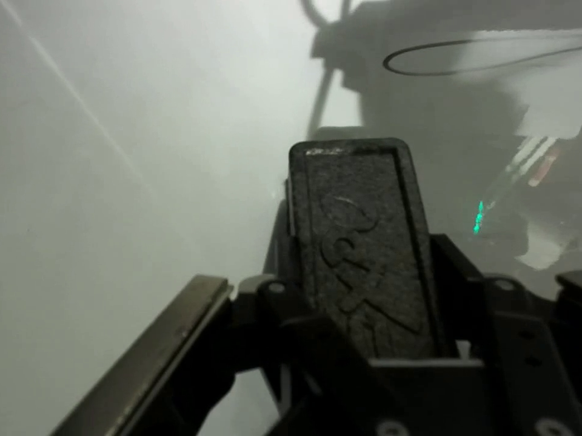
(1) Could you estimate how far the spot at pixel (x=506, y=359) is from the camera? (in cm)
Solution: roughly 8.9cm
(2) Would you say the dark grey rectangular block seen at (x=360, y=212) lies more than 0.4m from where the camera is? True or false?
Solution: false
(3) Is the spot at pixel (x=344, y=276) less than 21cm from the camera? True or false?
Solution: true
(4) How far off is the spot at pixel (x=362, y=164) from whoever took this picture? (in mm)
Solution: roughly 176mm
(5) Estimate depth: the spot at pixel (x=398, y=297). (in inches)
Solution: roughly 5.7in
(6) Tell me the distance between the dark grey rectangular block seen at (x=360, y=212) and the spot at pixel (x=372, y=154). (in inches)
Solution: roughly 1.2in
